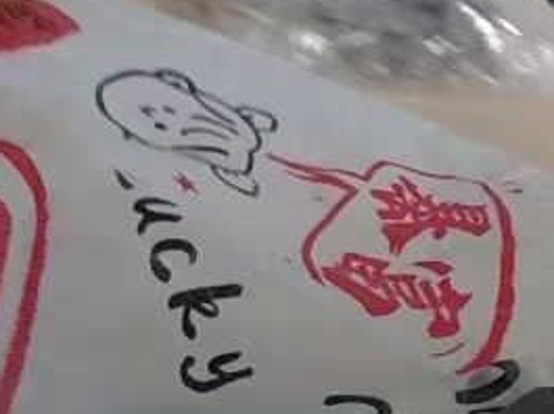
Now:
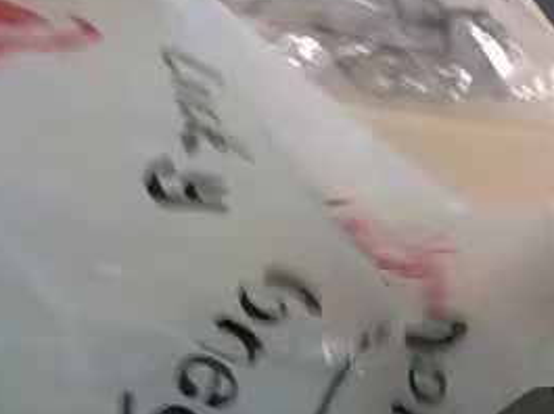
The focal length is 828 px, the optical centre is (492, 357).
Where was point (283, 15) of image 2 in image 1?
[286, 8]
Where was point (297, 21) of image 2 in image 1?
[300, 14]
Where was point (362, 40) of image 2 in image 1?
[362, 28]
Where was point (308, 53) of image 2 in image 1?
[312, 43]
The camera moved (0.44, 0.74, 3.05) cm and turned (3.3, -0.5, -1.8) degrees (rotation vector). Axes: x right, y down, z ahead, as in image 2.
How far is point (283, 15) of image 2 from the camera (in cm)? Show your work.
Same point in image 1: (286, 8)
Lens distortion: small
With the camera's turn undone = (286, 8) rotated by (-3.3, 0.5, 1.8) degrees = (308, 58)
Disparity in y = 58 - 15 = 43 px
Pixels from centre = 58 - 357 = -299 px
Depth = (focal length × move down - pixels from centre × move ahead) / disparity = (828 × 0.74 - (-299) × 3.05) / 43 = (612.72 - (-911.95)) / 43 = 1524.67 / 43 = 35.5 cm
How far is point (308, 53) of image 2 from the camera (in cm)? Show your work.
Same point in image 1: (312, 43)
Lens distortion: small
With the camera's turn undone = (312, 43) rotated by (-3.3, 0.5, 1.8) degrees = (332, 92)
Disparity in y = 92 - 53 = 39 px
Pixels from centre = 92 - 357 = -265 px
Depth = (focal length × move down - pixels from centre × move ahead) / disparity = (828 × 0.74 - (-265) × 3.05) / 39 = (612.72 - (-808.25)) / 39 = 1420.97 / 39 = 36.4 cm
